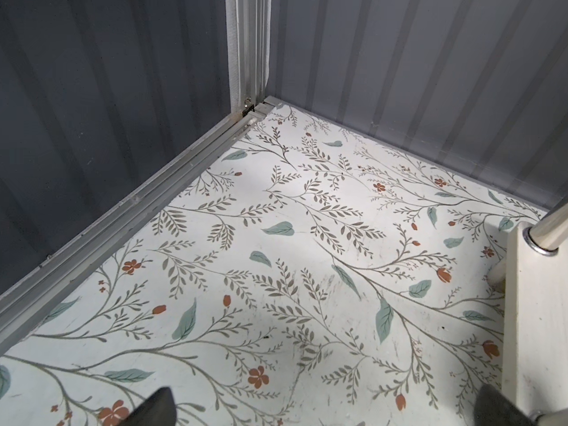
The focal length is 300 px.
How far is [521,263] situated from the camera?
0.221m

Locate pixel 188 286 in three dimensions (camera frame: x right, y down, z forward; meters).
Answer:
(-0.077, 0.058, 0.262)

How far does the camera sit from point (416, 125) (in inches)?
17.15

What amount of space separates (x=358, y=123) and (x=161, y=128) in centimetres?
28.2

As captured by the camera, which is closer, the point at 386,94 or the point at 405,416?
the point at 405,416

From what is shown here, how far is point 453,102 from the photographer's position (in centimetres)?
39.2

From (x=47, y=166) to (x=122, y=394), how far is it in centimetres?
19.9

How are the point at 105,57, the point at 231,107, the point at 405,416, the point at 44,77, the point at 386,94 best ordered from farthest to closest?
the point at 231,107 → the point at 386,94 → the point at 105,57 → the point at 44,77 → the point at 405,416

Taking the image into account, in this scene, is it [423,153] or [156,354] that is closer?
[156,354]

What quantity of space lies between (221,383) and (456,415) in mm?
175

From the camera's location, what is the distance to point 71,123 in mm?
302

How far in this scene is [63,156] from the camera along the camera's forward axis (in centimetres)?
30.5

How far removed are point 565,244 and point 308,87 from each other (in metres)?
0.390

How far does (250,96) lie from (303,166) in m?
0.202

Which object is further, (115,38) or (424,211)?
(424,211)

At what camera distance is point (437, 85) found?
39.1 cm

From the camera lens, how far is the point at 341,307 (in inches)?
10.11

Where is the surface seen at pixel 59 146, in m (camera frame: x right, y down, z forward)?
(-0.194, -0.053, 0.299)

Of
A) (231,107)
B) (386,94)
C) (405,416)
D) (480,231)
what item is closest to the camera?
(405,416)

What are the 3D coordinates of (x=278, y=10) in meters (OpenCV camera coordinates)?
(-0.003, -0.264, 0.444)

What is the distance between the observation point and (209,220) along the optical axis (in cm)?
31.1

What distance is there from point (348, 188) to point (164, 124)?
0.784ft

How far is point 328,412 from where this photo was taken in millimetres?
204
